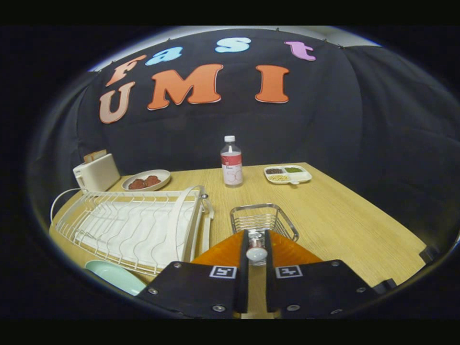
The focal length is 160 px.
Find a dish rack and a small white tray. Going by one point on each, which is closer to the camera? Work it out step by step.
Dish rack: at (133, 226), depth ≈ 27.2 cm
Small white tray: at (302, 176), depth ≈ 52.7 cm
Compare the depths: 27.2 < 52.7
Closer: dish rack
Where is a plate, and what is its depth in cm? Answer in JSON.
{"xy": [163, 175], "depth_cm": 54.4}
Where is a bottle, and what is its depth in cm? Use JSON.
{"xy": [231, 152], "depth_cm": 43.8}
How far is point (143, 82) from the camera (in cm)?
43.9
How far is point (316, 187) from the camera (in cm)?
48.8
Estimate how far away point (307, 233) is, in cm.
27.5
